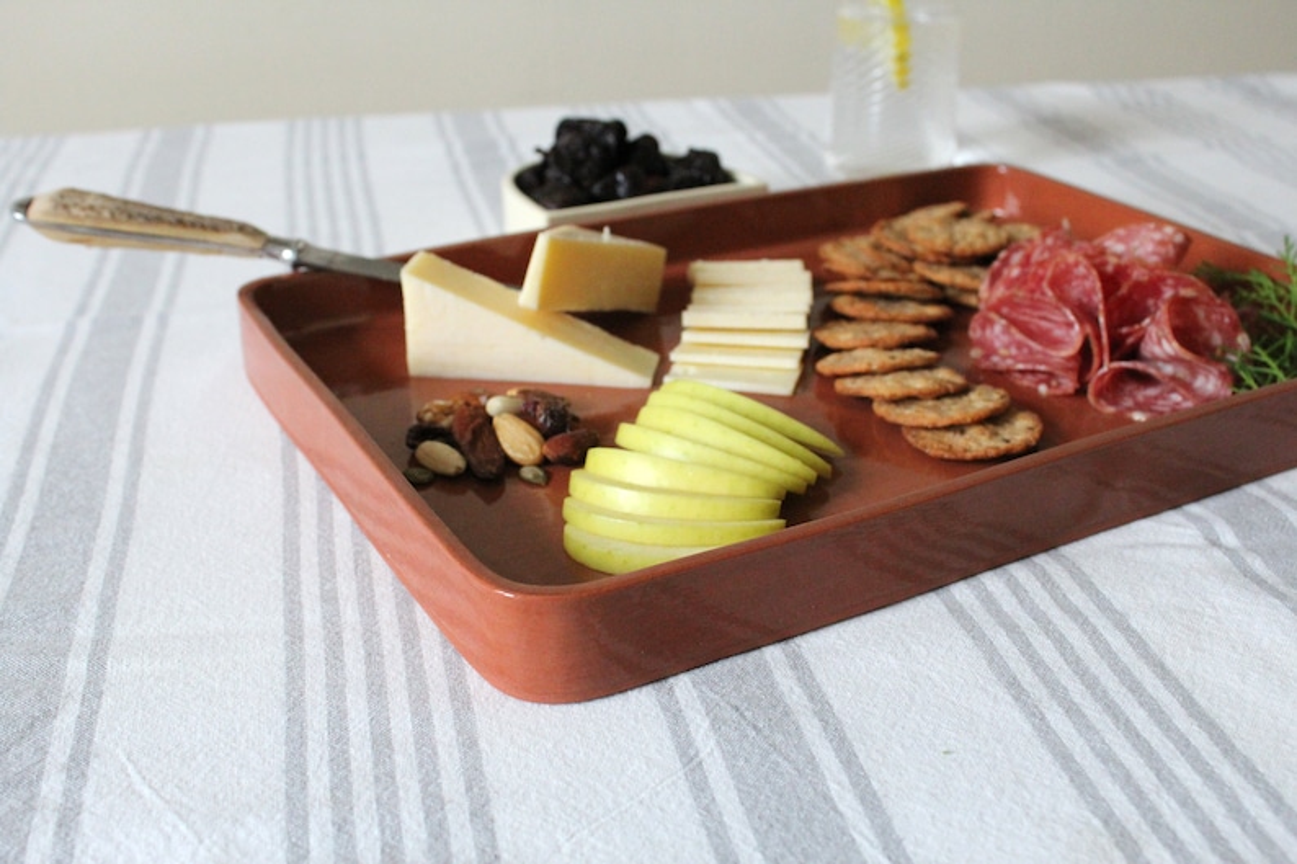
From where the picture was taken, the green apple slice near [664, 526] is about 57.7 cm away.
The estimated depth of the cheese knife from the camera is 72.4 cm.
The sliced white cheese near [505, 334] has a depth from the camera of 70.6 cm.
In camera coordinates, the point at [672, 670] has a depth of 55.6 cm.
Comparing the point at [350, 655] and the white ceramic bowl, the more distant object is the white ceramic bowl.
